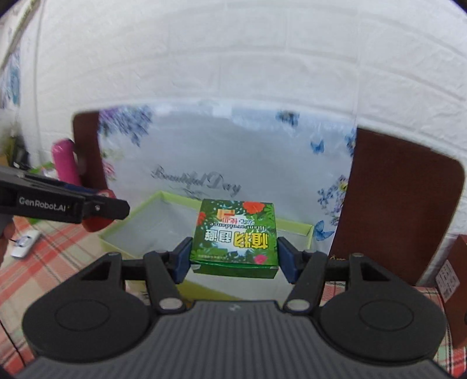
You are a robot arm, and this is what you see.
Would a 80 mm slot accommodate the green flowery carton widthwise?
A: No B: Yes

B

